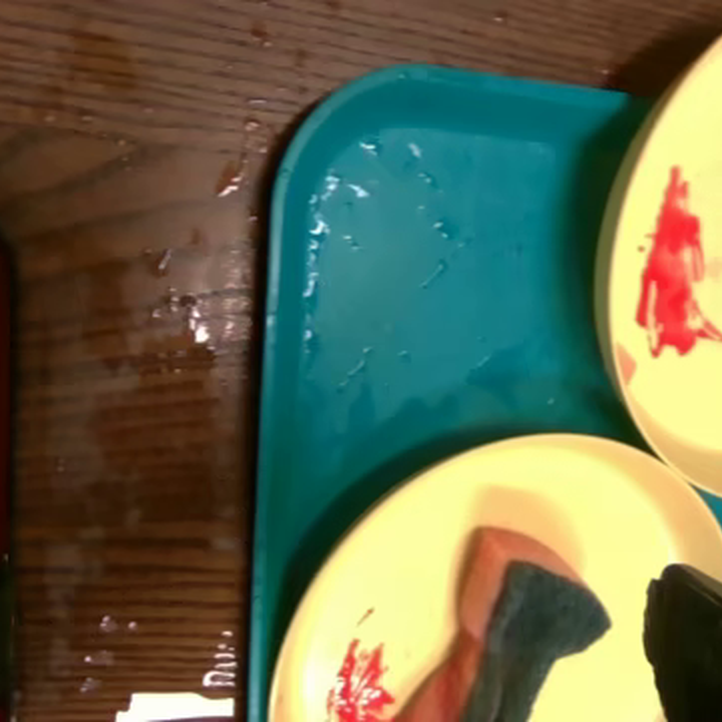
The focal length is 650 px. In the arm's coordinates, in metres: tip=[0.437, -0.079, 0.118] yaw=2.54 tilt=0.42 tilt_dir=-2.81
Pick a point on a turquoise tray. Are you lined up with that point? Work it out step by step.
Turquoise tray: pixel (448, 169)
Spot straight below the gripper: (230, 420)
Gap right in the image ≈ 0.072 m
Gap up in the image ≈ 0.084 m
Image right, in the arm's axes = (cos(yaw), sin(yaw)) = (cos(2.54), sin(2.54)) = (-0.824, 0.566)
Image up, in the arm's axes = (-sin(yaw), cos(yaw)) = (-0.566, -0.824)
Move = gap right × image right + gap up × image up = 0.072 × (-0.824, 0.566) + 0.084 × (-0.566, -0.824) = (-0.107, -0.028) m
Target = tip + move = (0.437, -0.079) + (-0.107, -0.028) = (0.330, -0.107) m
Length of the move = √((-0.107)² + (-0.028)²) = 0.111 m
Lined up (within 0.02 m)? 0.111 ≥ 0.02, so no
